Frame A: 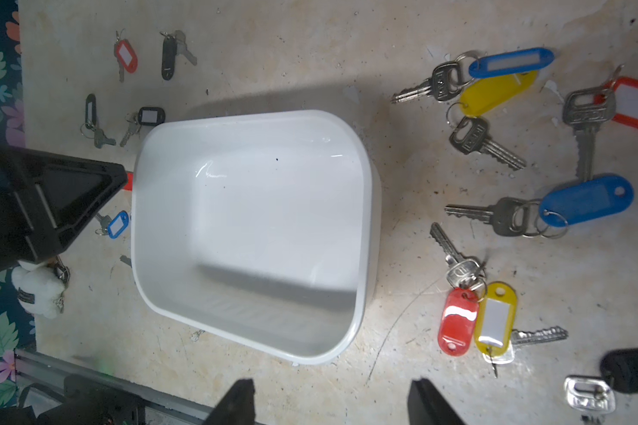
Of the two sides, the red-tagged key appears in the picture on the right.
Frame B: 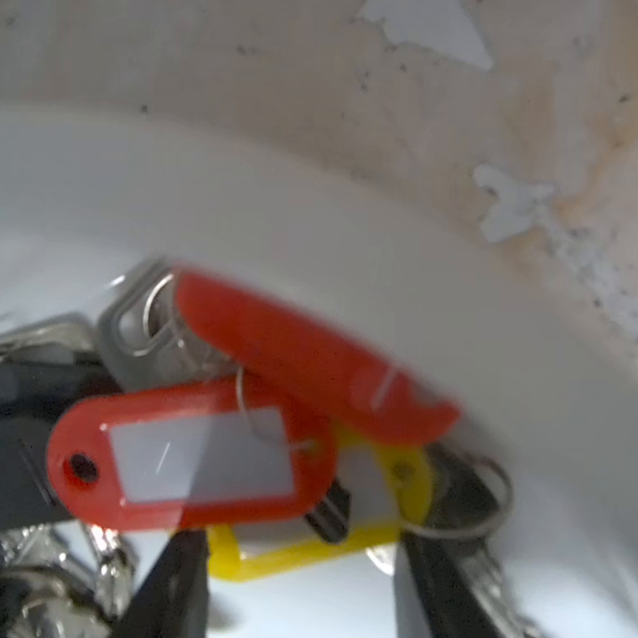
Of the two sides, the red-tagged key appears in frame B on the left.
